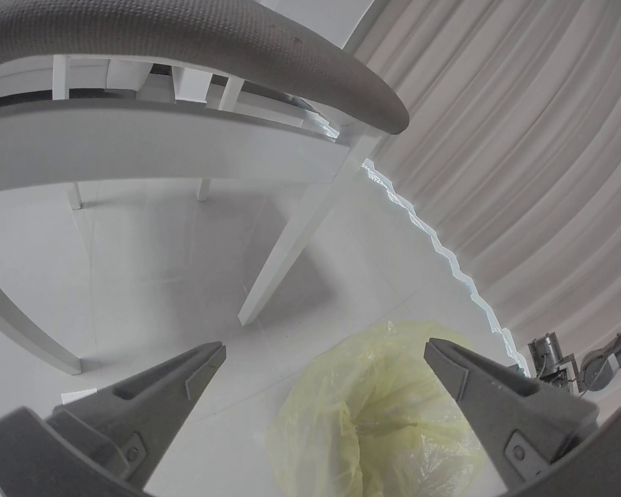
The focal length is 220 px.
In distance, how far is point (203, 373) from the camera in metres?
0.078

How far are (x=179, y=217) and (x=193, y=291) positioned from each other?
0.693 feet

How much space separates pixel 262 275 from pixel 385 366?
206mm

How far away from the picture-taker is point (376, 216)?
3.426ft

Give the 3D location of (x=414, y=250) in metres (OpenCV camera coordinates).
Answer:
(0.516, 0.014, 1.016)

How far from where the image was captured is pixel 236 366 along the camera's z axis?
0.370 meters

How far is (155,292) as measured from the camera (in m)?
0.377

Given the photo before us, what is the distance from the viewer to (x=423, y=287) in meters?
0.841

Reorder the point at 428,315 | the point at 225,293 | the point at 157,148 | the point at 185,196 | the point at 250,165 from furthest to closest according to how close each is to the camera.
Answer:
the point at 428,315 > the point at 185,196 > the point at 225,293 > the point at 250,165 > the point at 157,148

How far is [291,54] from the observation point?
0.072 metres

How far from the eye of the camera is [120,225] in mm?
411

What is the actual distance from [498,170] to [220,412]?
1.485 m

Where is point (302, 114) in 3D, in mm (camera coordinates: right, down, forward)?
(-74, -1111, 1639)

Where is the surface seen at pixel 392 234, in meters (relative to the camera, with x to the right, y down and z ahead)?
(0.394, -0.064, 1.002)

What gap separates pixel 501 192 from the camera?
34.52 inches

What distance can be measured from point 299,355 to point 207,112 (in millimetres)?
457

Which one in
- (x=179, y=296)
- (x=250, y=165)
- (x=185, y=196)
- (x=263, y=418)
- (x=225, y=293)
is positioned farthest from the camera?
(x=185, y=196)

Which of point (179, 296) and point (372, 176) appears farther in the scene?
point (372, 176)

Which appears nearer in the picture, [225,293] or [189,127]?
[189,127]

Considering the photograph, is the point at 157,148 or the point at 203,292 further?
the point at 203,292

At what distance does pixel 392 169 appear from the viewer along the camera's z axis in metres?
1.374

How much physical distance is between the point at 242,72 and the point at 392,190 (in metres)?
1.460

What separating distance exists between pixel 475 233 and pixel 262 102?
168.8cm
